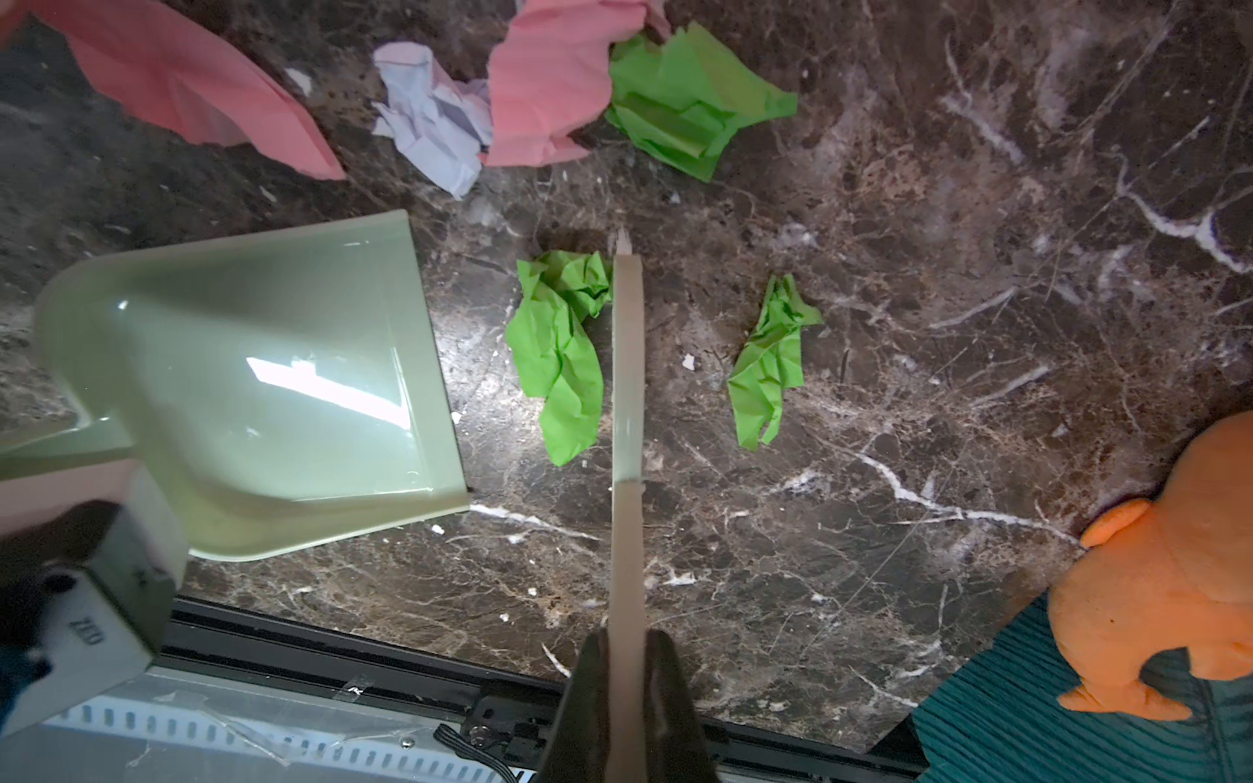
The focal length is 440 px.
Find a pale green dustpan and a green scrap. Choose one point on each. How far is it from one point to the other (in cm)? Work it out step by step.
Pale green dustpan: at (241, 360), depth ~ 19.0 cm
Green scrap: at (689, 93), depth ~ 14.9 cm
Gap in the image plane ~ 20.4 cm
Depth gap = 19.0 - 14.9 = 4.1 cm
Total distance = sqrt(gap in the image plane**2 + depth gap**2) = sqrt(20.4**2 + 4.1**2) = 20.8 cm
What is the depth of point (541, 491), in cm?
23.4
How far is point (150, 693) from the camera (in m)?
0.27
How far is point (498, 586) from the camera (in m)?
0.26
